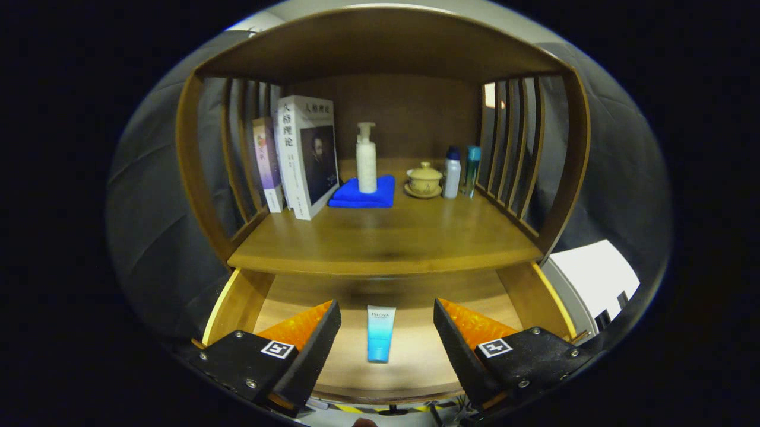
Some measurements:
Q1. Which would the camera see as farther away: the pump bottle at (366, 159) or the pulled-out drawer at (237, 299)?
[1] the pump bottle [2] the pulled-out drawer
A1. [1] the pump bottle

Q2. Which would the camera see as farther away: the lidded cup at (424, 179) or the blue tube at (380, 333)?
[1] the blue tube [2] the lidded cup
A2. [2] the lidded cup

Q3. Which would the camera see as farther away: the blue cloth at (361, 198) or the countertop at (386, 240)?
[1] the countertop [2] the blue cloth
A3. [2] the blue cloth

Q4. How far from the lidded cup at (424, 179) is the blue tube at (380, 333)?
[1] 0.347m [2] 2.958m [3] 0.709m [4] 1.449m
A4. [1] 0.347m

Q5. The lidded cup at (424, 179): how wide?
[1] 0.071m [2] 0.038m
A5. [1] 0.071m

